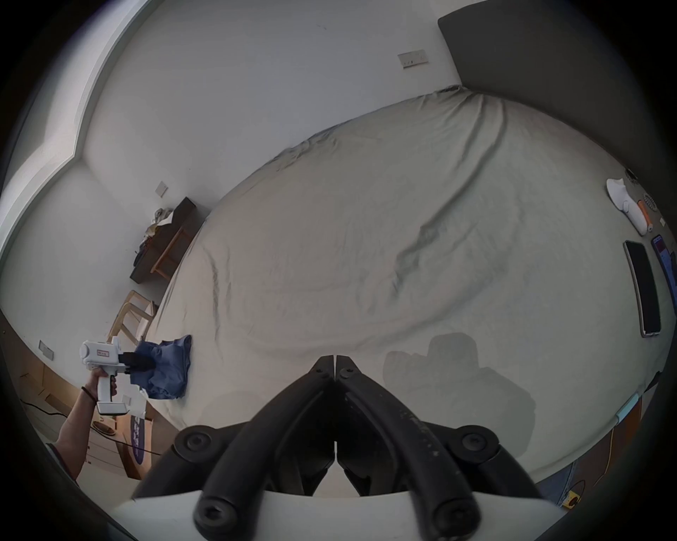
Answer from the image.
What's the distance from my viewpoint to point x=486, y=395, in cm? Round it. approx. 14 cm
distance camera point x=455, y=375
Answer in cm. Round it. approx. 17 cm
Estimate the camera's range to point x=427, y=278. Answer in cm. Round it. approx. 25 cm
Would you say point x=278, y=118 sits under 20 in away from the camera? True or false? false
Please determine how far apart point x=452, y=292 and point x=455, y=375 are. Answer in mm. approx. 99 mm
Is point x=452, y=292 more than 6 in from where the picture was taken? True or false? true
